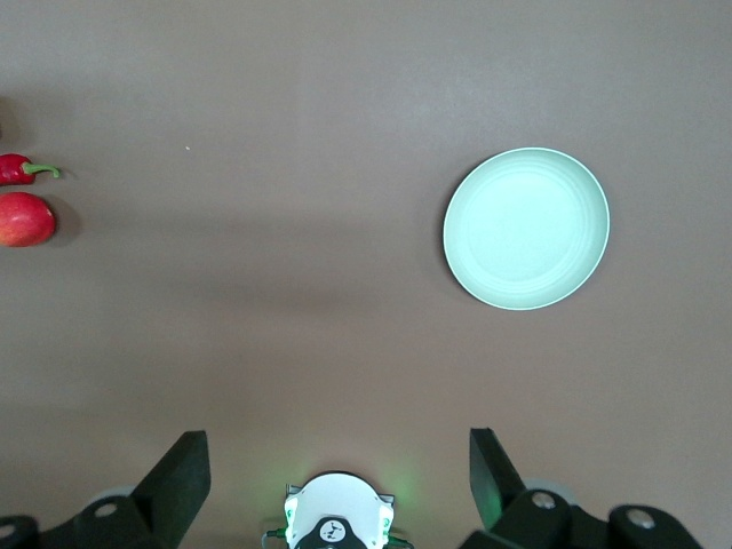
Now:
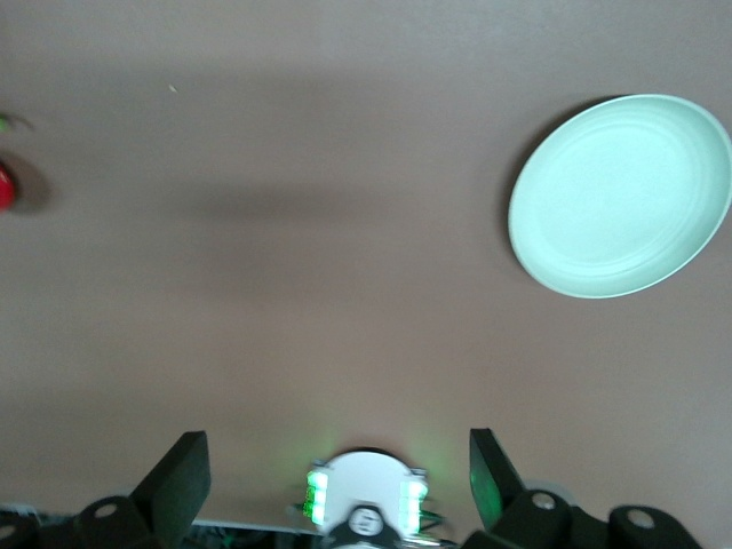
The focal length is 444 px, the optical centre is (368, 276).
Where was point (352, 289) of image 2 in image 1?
[322, 310]
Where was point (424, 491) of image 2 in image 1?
[391, 516]
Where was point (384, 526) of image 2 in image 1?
[352, 536]
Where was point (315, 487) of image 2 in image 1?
[289, 513]
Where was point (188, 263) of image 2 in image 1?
[186, 288]
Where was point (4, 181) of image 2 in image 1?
[49, 216]
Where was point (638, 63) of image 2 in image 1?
[525, 128]
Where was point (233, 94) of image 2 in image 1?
[233, 152]
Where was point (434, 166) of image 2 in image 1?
[384, 204]
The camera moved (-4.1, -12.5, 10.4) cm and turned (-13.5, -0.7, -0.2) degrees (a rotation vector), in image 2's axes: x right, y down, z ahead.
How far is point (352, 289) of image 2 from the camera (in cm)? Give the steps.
Same point in image 1: (322, 310)
Lens distortion: small
Corrected for the turn = (322, 310) rotated by (13.5, 0.7, 0.2) degrees = (327, 205)
Parallax in y = 205 − 289 = -84 px
Pixels from centre = 205 − 276 = -71 px
Depth = (focal length × move down − pixels from centre × move ahead) ÷ parallax = (444 × (-12.5) − (-71) × 10.4) ÷ (-84) = (-5550 − (-738.4)) ÷ (-84) = -4811.6 ÷ (-84) = 57.3 cm
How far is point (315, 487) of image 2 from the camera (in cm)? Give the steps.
Same point in image 1: (289, 513)
Lens distortion: small
Corrected for the turn = (289, 513) rotated by (13.5, 0.7, 0.2) degrees = (301, 391)
Parallax in y = 391 − 487 = -96 px
Pixels from centre = 391 − 276 = 115 px
Depth = (focal length × move down − pixels from centre × move ahead) ÷ parallax = (444 × (-12.5) − 115 × 10.4) ÷ (-96) = (-5550 − 1196) ÷ (-96) = -6746 ÷ (-96) = 70.3 cm
